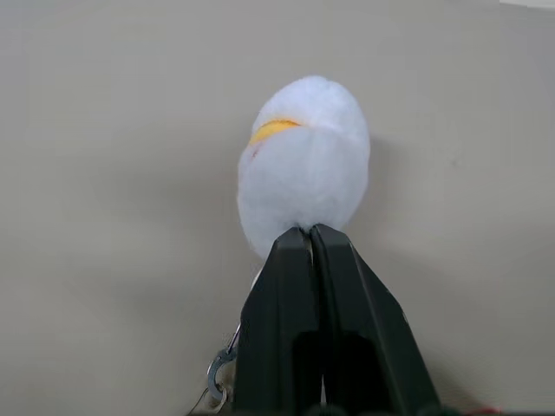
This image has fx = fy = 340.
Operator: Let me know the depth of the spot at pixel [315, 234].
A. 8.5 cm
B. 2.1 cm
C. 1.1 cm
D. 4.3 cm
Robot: A
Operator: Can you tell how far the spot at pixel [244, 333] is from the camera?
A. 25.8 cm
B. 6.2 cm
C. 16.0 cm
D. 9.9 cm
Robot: B
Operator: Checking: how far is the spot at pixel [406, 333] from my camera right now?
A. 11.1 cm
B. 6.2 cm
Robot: B
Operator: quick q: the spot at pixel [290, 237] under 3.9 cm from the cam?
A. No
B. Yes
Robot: A
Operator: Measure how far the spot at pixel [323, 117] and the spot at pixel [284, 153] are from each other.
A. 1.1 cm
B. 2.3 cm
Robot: B
